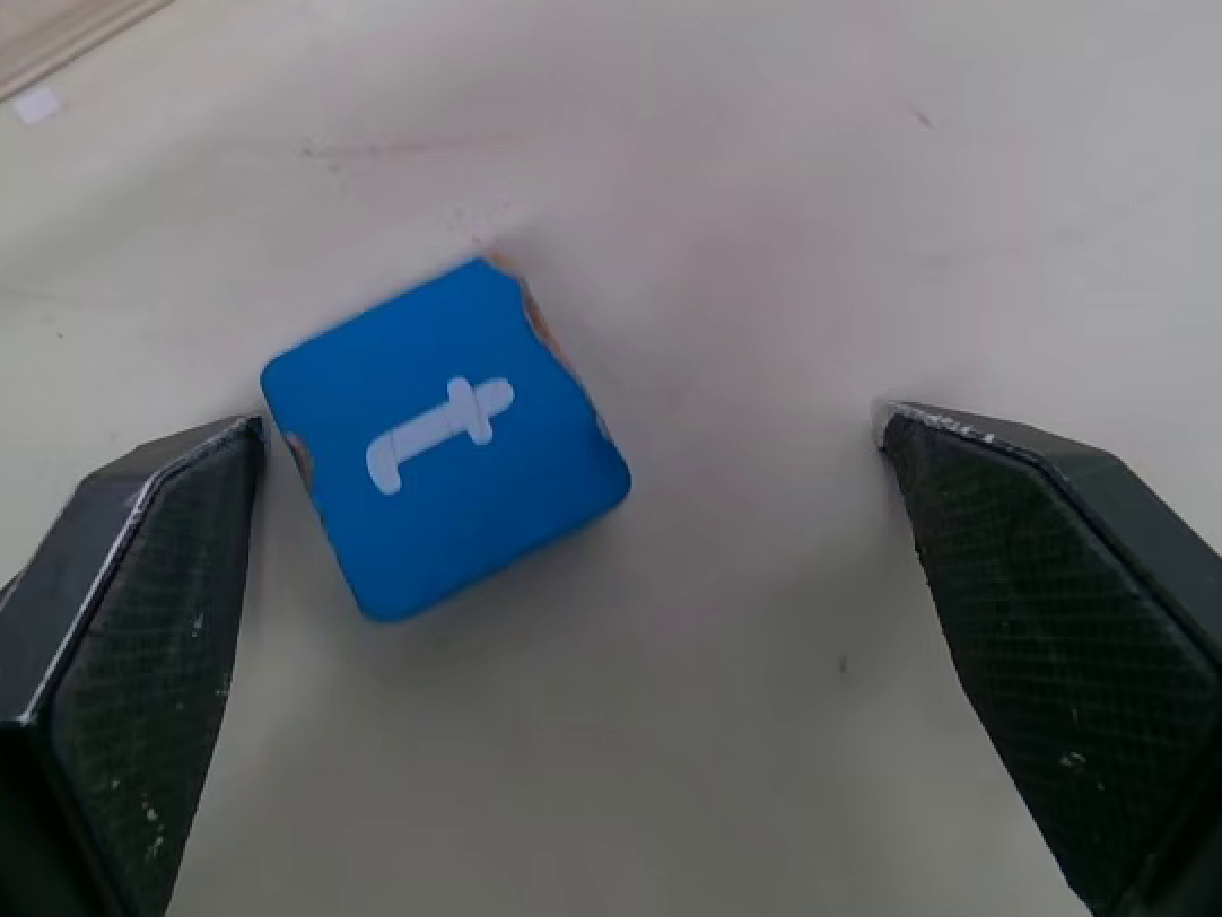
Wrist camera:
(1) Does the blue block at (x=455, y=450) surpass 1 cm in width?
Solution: yes
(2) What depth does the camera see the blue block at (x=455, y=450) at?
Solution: 93 mm
